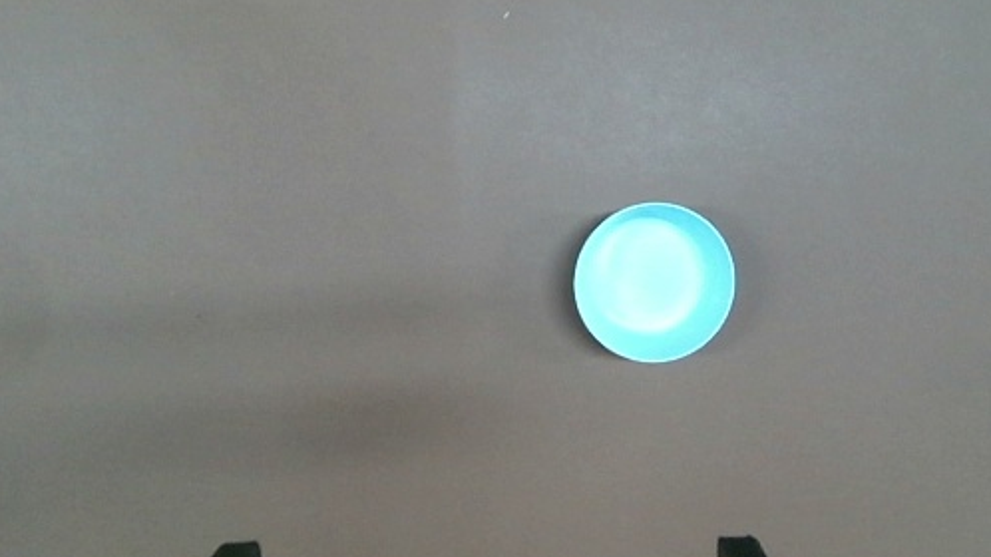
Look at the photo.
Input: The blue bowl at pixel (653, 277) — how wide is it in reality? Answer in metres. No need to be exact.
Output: 0.12
